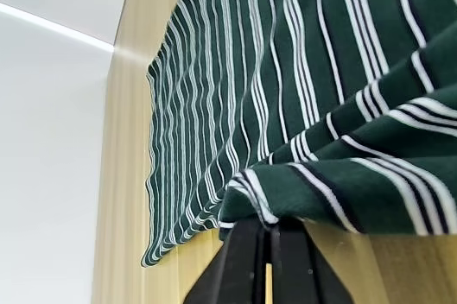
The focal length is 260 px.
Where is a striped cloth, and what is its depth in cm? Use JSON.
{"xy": [355, 97], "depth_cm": 10.1}
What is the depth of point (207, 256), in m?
0.214
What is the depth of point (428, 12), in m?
0.090
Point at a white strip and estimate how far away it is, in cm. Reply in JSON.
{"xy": [303, 170], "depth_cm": 8.8}
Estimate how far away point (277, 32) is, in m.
0.164
